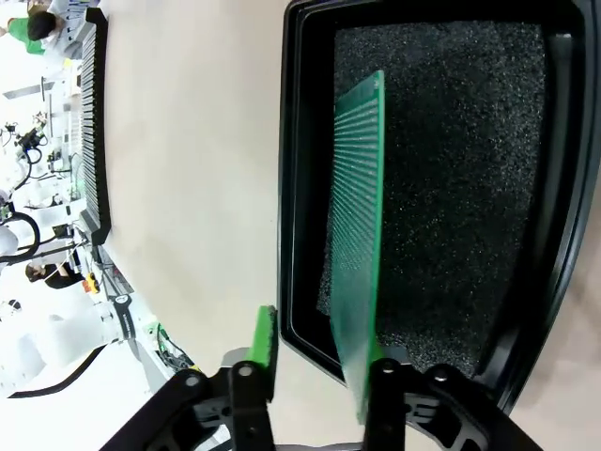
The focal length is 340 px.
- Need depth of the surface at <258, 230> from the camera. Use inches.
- 9.5 inches
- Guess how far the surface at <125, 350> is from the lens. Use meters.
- 3.183 meters
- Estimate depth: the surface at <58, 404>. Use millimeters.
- 2383 millimeters
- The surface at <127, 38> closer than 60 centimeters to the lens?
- Yes
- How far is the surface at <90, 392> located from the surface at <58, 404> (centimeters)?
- 39.4 centimeters
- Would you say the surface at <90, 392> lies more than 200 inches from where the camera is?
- No
